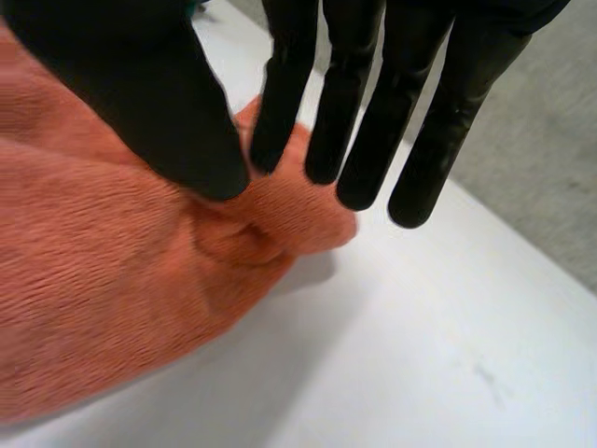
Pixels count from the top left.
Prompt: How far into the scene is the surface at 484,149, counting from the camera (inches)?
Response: Maybe 23.6 in.

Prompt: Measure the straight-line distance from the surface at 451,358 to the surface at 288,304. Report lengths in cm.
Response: I'd say 14.4 cm.

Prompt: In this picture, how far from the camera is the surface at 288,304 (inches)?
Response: Its depth is about 10.0 in.

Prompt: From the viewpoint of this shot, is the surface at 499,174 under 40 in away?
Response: yes

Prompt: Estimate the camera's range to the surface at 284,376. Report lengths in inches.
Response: Estimated at 8.4 in.

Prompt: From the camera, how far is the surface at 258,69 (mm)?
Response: Somewhere near 561 mm.

